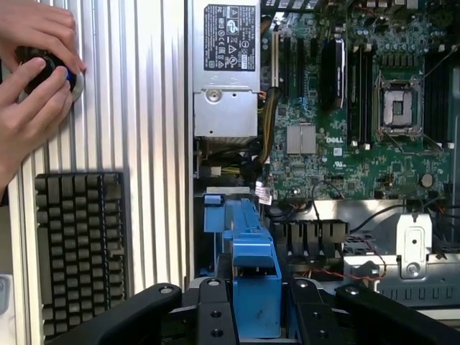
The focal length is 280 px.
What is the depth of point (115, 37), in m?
0.436
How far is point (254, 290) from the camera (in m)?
0.114
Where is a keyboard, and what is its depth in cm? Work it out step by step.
Location: (76, 244)
Edges: (40, 256), (124, 252)
Size in pixels = sqrt((124 - 40)^2 + (256 - 252)^2) = 84 px
Real size: about 12.0 cm
Distance from the camera = focal length * real size / size in pixels = 280 * 12.0 / 84 = 40.0 cm
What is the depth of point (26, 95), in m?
0.389
